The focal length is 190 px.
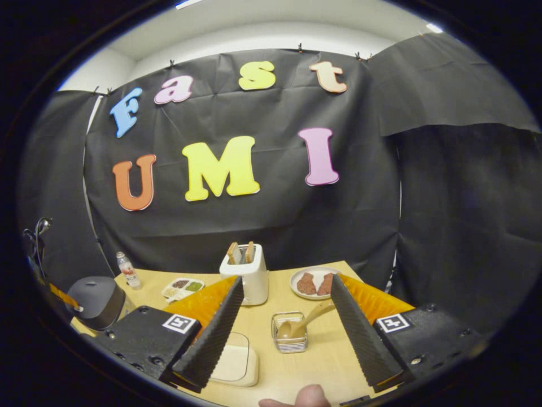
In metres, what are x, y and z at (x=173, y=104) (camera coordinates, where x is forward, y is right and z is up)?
(0.748, -0.553, 0.616)

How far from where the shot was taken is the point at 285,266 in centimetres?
85.3

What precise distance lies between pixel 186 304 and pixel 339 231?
0.867m

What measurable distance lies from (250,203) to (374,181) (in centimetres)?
64.1

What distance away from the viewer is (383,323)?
0.184 ft

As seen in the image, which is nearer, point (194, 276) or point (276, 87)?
point (194, 276)

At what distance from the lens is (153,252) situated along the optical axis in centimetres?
78.9

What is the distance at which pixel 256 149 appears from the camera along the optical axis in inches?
32.55

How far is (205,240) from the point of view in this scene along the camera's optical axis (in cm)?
81.6

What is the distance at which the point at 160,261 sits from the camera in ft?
2.614

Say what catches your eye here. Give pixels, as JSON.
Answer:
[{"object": "cooker", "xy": [96, 294]}, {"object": "wire chopstick holder", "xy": [291, 333]}]

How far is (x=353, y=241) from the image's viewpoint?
0.862 metres

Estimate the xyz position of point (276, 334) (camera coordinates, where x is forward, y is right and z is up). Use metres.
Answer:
(0.289, 0.004, -0.315)

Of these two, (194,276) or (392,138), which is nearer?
(194,276)

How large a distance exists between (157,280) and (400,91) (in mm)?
1547

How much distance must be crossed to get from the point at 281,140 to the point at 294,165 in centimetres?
15.5

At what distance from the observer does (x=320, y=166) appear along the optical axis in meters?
0.826

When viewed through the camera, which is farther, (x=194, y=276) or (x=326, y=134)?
(x=326, y=134)
